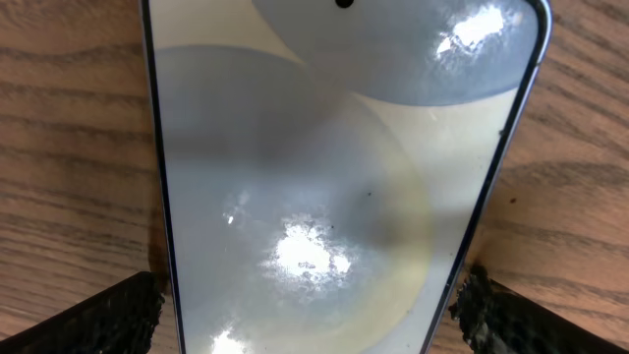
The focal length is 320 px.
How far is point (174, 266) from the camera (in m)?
0.090
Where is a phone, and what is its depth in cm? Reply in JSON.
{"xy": [337, 104], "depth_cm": 6.6}
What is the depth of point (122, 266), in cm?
9.7
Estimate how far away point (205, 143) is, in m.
0.070
